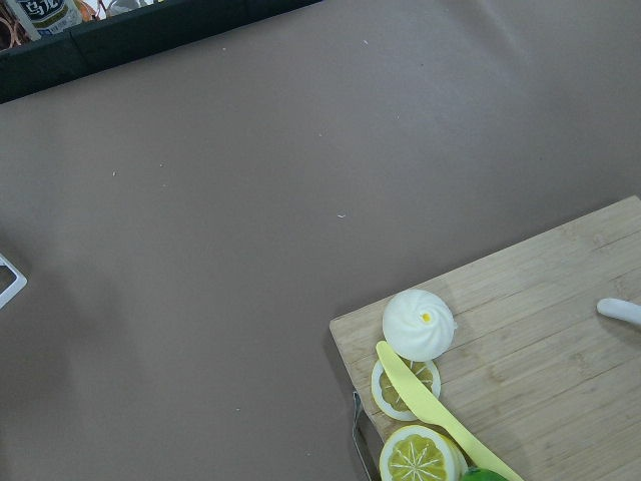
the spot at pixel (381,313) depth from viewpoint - 0.412 m
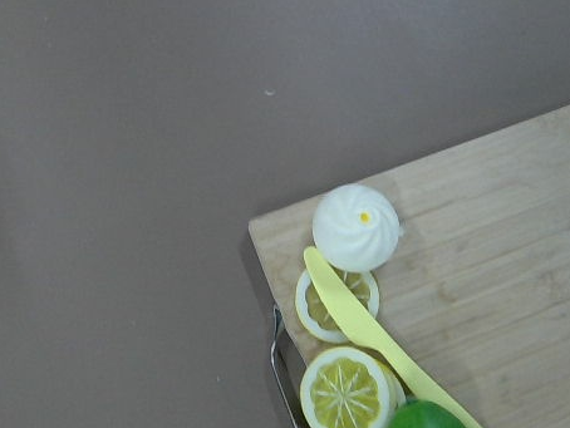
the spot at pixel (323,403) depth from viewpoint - 0.374 m
